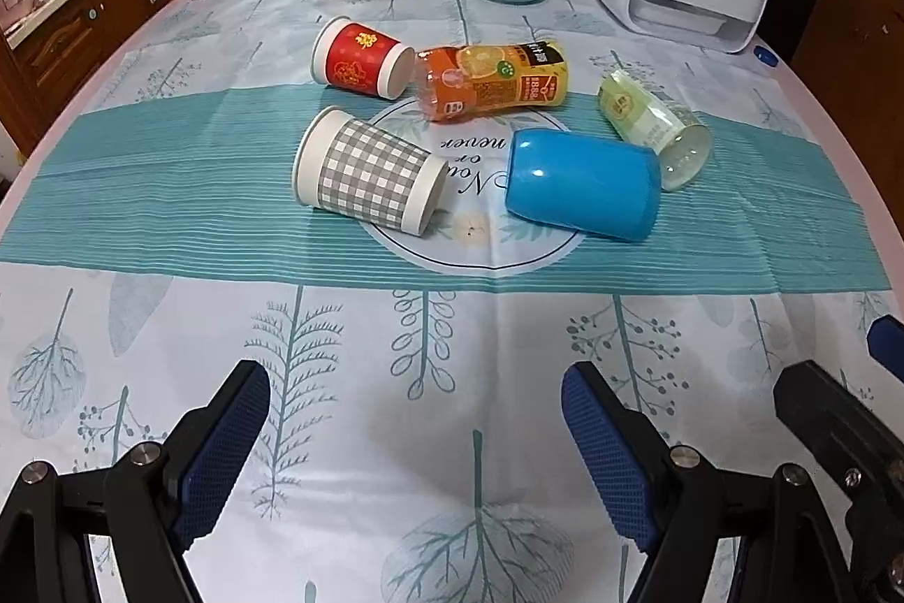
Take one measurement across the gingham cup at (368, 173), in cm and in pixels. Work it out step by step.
Actual span ≈ 5.8 cm
Edge pixels: (354, 217), (383, 130)
Apparent span = √((383 - 354)² + (217 - 130)²) = 92 px
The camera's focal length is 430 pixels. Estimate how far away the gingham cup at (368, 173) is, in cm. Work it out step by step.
Distance from the camera = focal length × actual span / apparent span = 430 × 5.8 / 92 = 27.1 cm
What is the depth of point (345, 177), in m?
0.257
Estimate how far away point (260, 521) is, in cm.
19.1
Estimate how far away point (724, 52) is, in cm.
47.6
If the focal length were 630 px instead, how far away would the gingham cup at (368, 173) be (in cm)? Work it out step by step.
Distance from the camera = focal length × actual span / apparent span = 630 × 5.8 / 92 = 39.7 cm
